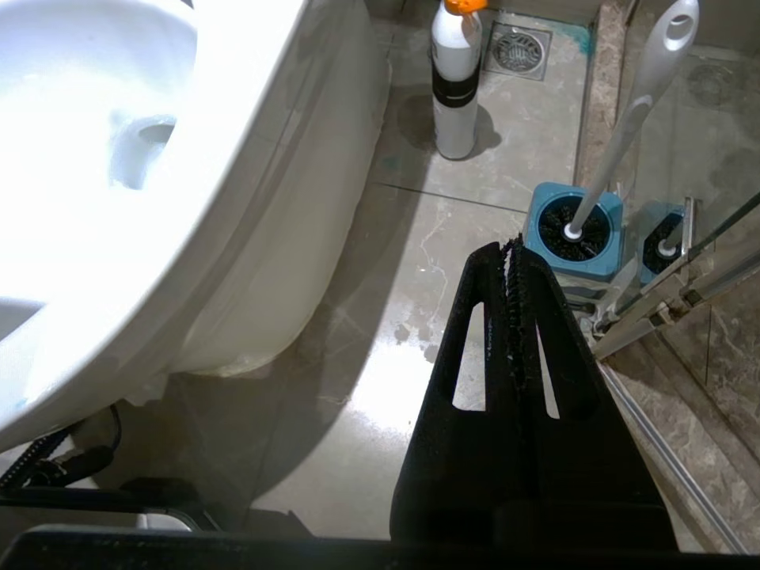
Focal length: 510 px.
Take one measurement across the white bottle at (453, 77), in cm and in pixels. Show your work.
Real size ≈ 5.8 cm
Edge pixels: (432, 76), (478, 80)
Size in the image = √((478 - 432)² + (80 - 76)²) = 46 px
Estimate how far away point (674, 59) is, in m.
0.315
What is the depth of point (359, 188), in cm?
76.8
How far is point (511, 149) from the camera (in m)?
0.809
